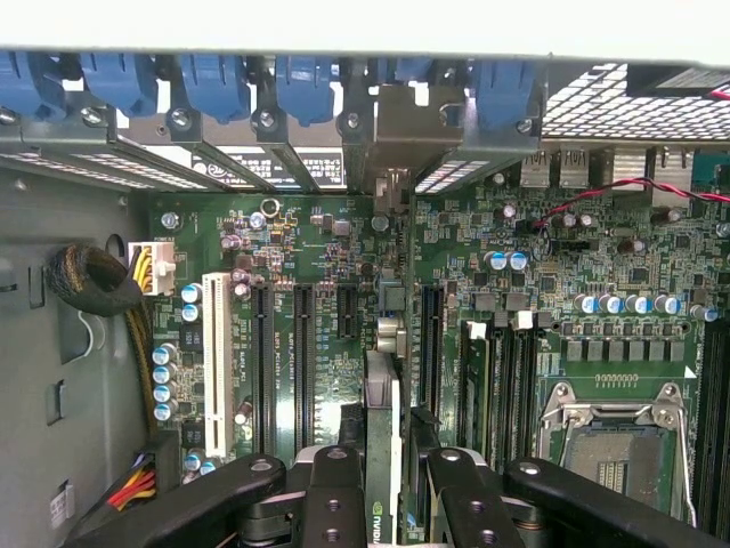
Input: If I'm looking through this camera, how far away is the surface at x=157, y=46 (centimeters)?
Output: 7 centimeters
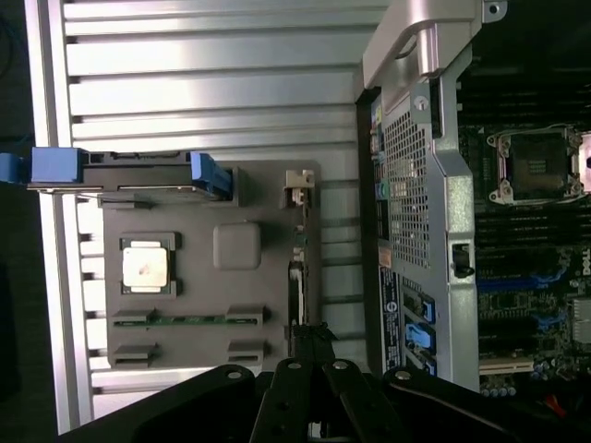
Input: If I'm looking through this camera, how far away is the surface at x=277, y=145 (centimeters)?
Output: 37 centimeters
